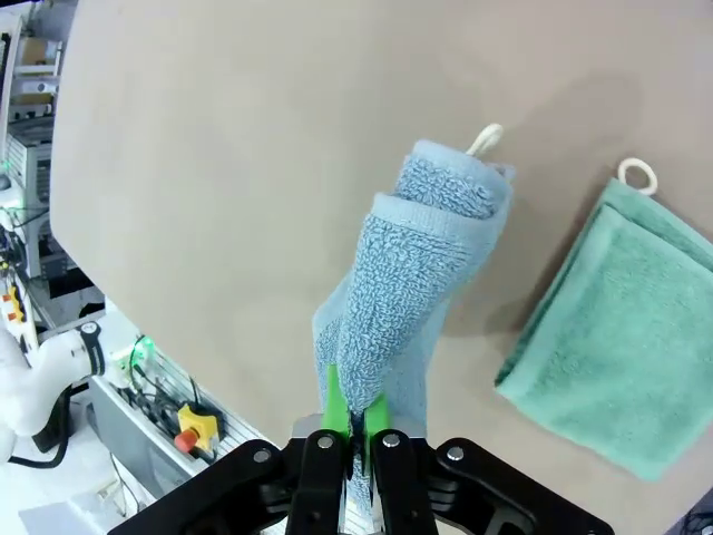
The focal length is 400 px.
am i right that point (79, 194) is further from camera than point (397, 502)
(yes/no)
Yes

am i right that point (169, 409) is further from camera than point (556, 351)
(yes/no)
Yes

am i right that point (644, 241) is further from camera than point (351, 40)
(yes/no)
No

